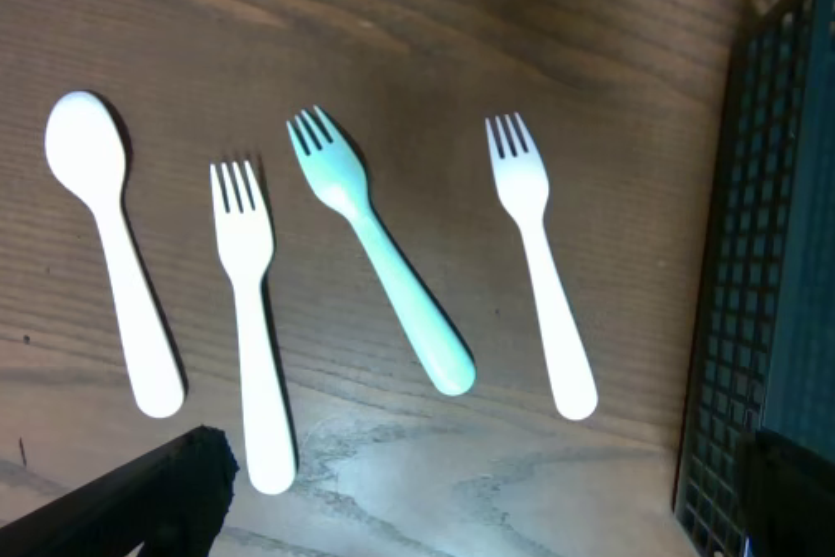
If I draw an arrow from the white fork @ (244, 239) to the gripper, does it point right or left?
1. right 2. left

1.

In a top-to-bottom list of what's in the photo, would the white spoon @ (82, 141) be placed ahead of the white fork @ (244, 239)?
1. yes 2. no

1.

When handing tools across in bottom-to-top image order, which of the white spoon @ (82, 141) or the white fork @ (244, 239) passes over last?
1. the white fork 2. the white spoon

2.

If you cropped inward from the right edge of this photo, which would be cut off first, the white spoon @ (82, 141) or the white fork @ (244, 239)?
1. the white fork 2. the white spoon

1.

